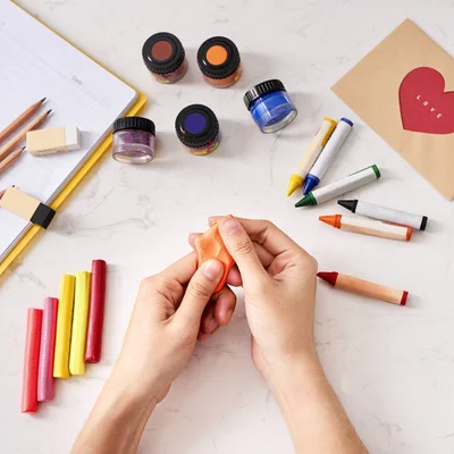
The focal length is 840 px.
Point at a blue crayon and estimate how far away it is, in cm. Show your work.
Pixel: (327, 154)
Endpoints: (303, 194), (347, 119)
Span in the image = sqrt((347 - 303)^2 + (194 - 119)^2) = 87 px
Physical span: about 8.3 cm
Depth = focal length * physical span / span in the image = 840 * 8.3 / 87 = 80.1 cm
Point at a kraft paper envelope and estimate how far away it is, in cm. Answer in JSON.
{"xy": [429, 109], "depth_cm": 80.7}
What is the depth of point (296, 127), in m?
0.817
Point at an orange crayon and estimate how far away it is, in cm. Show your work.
Pixel: (364, 287)
Endpoints: (317, 274), (408, 297)
Span in the image = sqrt((408 - 317)^2 + (297 - 274)^2) = 94 px
Physical span: about 8.5 cm
Depth = focal length * physical span / span in the image = 840 * 8.5 / 94 = 76.0 cm
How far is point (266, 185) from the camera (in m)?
0.806
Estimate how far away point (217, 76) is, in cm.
80.6
